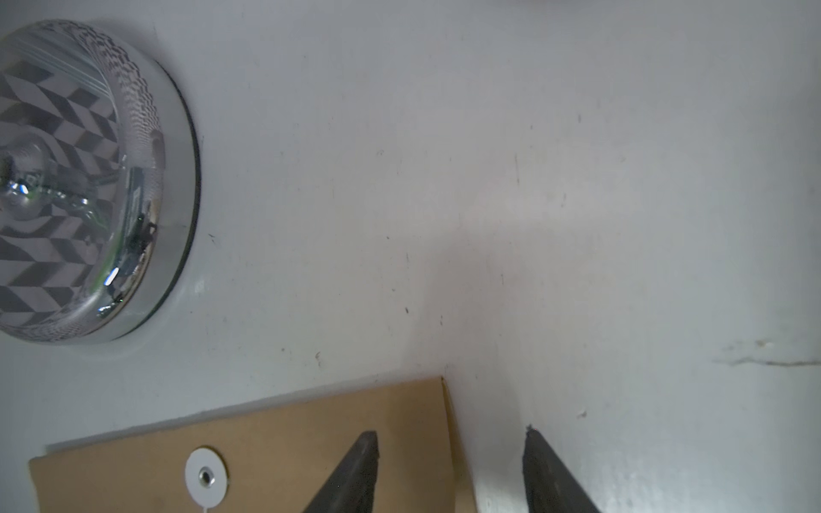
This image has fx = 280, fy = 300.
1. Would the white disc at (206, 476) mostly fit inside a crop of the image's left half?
Yes
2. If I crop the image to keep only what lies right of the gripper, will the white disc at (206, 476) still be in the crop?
No
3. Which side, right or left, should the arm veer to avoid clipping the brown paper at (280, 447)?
Right
